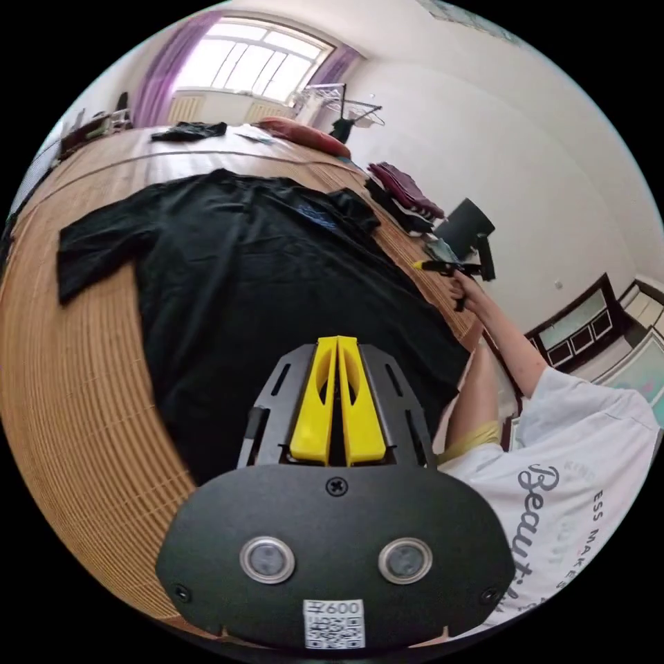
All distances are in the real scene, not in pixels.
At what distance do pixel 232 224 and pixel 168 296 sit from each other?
0.215m

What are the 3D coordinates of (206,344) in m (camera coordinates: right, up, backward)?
(-0.177, -0.010, -0.231)

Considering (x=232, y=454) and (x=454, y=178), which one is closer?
(x=232, y=454)

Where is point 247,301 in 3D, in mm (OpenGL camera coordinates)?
(-140, 55, -287)

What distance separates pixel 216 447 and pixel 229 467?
28 mm

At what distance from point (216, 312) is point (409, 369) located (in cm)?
37.8

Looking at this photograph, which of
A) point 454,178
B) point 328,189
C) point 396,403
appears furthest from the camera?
point 454,178

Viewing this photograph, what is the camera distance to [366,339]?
0.380 metres

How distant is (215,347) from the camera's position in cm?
23.6

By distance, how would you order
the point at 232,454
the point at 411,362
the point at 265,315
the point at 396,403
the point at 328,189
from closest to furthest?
the point at 396,403
the point at 232,454
the point at 265,315
the point at 411,362
the point at 328,189

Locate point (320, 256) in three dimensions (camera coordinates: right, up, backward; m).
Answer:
(-0.036, 0.183, -0.426)

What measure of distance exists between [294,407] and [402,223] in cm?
89.8

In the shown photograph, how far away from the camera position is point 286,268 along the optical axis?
356mm

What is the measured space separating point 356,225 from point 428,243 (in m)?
0.473

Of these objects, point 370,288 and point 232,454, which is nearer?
point 232,454

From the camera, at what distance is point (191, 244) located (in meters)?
0.272

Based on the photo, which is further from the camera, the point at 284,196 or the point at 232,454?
the point at 284,196

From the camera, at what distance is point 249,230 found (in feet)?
1.167

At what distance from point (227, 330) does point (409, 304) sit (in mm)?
444

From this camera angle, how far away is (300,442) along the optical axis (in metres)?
0.064

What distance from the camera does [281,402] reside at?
77mm

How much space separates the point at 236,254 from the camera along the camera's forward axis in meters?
0.313

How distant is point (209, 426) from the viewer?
19.3 cm
